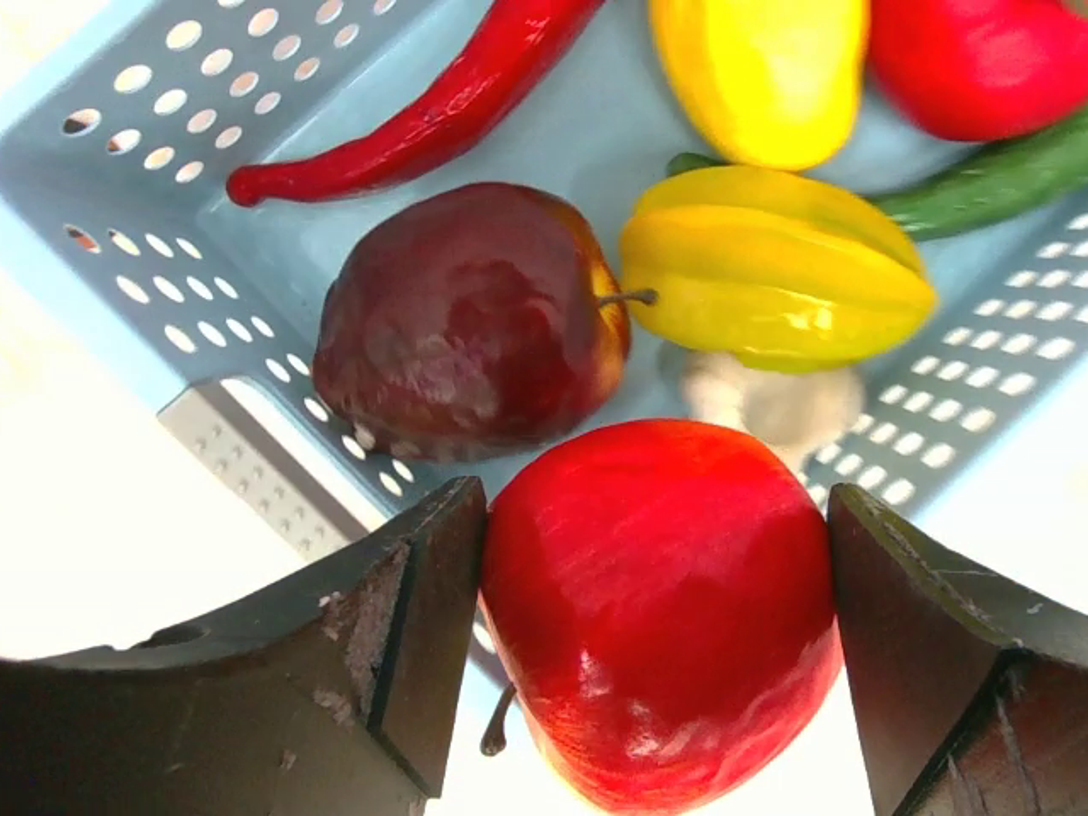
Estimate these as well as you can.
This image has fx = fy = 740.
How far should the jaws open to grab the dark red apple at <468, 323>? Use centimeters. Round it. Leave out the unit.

8

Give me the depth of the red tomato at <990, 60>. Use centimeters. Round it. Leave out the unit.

20

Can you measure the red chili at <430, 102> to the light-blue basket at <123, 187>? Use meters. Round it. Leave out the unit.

0.08

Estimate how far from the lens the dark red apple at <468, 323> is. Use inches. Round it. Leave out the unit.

7

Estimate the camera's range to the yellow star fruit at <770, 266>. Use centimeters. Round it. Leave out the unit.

20

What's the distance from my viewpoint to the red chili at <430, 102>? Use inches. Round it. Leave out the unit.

8

